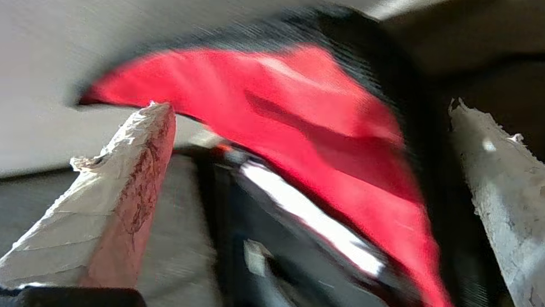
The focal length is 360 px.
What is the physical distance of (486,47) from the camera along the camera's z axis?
281 mm

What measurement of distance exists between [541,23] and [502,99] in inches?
2.36

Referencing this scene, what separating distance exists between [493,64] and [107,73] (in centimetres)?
30.2

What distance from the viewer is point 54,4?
180 millimetres

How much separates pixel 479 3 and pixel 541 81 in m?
0.073

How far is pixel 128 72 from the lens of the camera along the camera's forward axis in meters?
0.281

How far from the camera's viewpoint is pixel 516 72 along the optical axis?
10.53 inches

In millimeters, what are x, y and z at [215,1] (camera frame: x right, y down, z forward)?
(-33, -88, 208)

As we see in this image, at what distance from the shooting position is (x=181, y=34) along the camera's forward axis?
239 millimetres

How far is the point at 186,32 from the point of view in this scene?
0.237 meters

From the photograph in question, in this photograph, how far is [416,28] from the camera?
0.967 ft

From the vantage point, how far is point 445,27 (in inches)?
11.28

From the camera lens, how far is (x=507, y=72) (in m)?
0.272

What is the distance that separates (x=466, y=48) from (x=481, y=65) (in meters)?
0.019

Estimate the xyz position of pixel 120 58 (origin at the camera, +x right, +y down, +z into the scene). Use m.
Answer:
(-0.108, -0.067, 0.257)

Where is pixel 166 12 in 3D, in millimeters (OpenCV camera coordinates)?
(-61, -82, 209)
